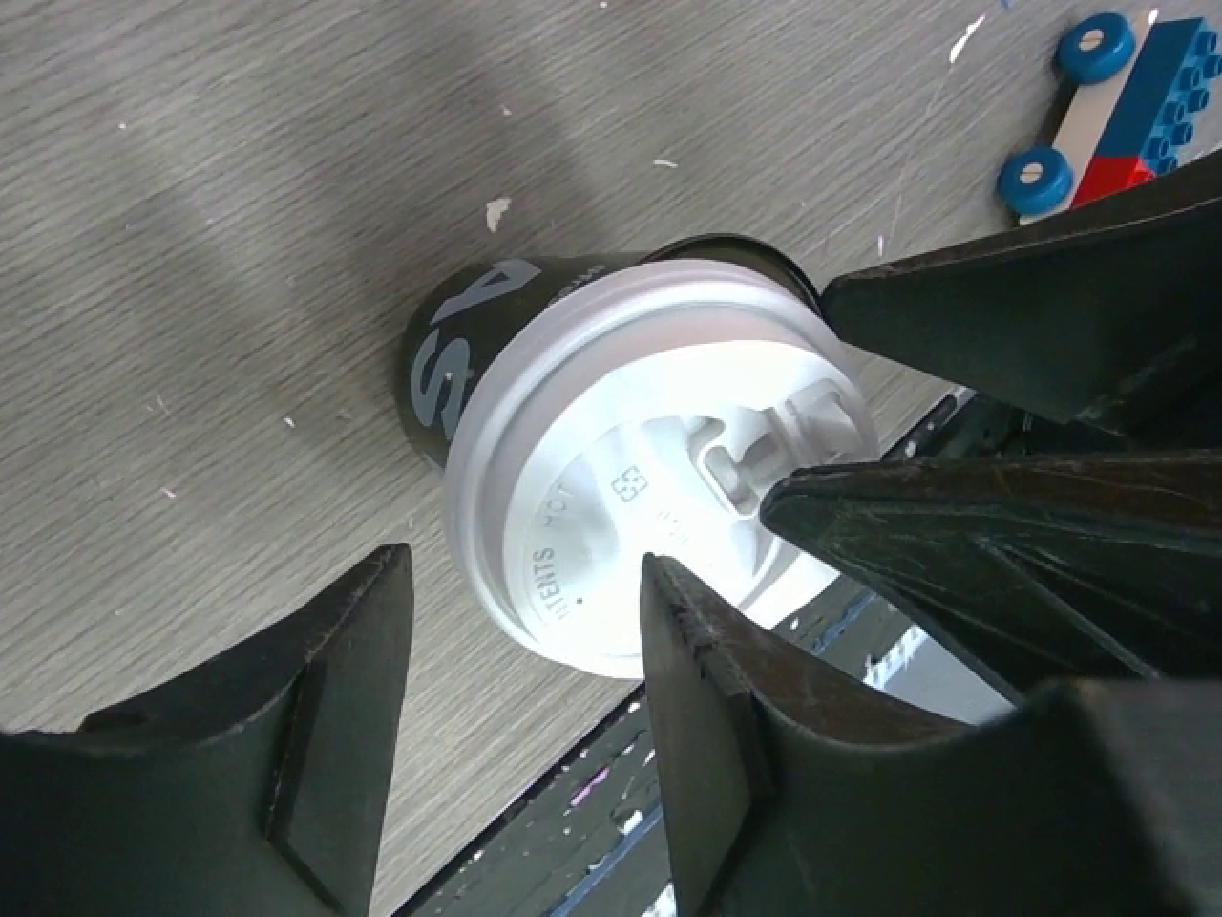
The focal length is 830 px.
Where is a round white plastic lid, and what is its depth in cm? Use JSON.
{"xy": [669, 390], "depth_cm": 14.2}
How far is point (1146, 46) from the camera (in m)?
0.357
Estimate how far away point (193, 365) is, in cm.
20.1
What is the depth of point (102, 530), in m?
0.200
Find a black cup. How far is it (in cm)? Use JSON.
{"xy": [478, 310], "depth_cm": 20.2}
